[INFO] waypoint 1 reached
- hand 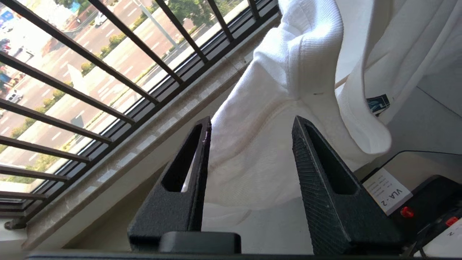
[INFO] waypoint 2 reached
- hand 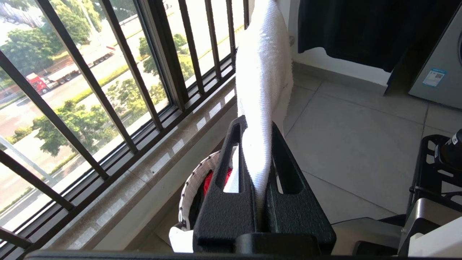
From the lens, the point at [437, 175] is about 21.5 in away.
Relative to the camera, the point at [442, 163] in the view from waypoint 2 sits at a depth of 21.7 in.
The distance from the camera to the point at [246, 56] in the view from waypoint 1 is 32.5 in.
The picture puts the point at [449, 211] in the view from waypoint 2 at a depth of 18.7 in.
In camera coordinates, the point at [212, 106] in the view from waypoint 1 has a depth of 35.1 in.
